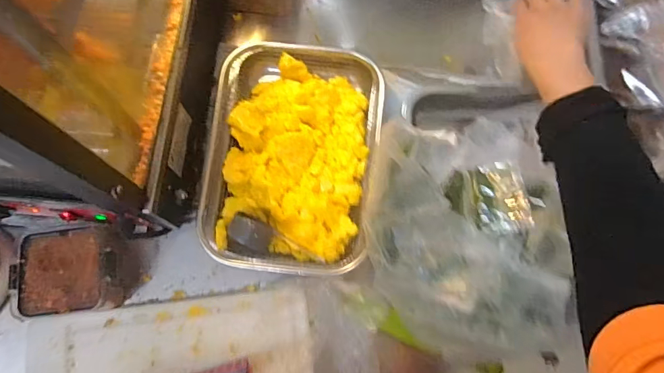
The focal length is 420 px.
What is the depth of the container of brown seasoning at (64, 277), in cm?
51.8
